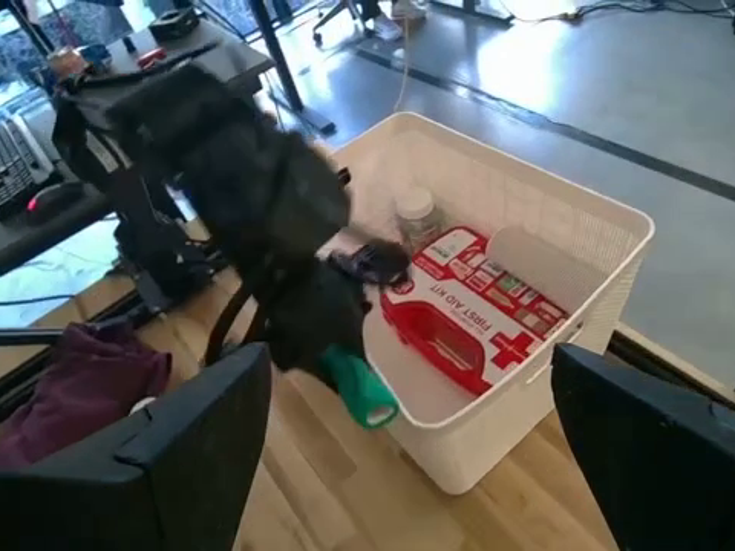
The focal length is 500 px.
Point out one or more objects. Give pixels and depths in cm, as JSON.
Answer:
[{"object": "small bottle", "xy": [412, 207], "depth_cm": 69.9}]

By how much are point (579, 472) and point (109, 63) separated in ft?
4.527

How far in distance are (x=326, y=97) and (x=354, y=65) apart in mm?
373

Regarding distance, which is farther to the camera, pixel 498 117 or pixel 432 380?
pixel 498 117

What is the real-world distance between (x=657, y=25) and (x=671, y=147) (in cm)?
107.7

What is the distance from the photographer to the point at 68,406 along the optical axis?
2.265 feet

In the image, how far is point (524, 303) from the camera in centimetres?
58.0

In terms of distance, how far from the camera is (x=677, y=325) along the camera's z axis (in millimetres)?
1520

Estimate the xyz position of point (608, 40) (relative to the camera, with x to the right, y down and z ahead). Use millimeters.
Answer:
(1313, -1280, 2667)

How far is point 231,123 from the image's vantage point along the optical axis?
32.5 centimetres

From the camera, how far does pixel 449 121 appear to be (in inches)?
100.64

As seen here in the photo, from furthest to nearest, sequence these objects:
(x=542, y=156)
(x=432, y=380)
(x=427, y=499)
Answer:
(x=542, y=156) → (x=432, y=380) → (x=427, y=499)

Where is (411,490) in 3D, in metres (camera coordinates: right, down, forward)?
(0.049, 0.242, 0.560)

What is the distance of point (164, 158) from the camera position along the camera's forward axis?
0.318 metres

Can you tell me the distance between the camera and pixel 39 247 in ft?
3.391

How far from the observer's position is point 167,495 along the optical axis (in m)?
0.063

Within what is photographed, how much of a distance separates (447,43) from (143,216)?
2901mm

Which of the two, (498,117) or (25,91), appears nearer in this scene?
(498,117)
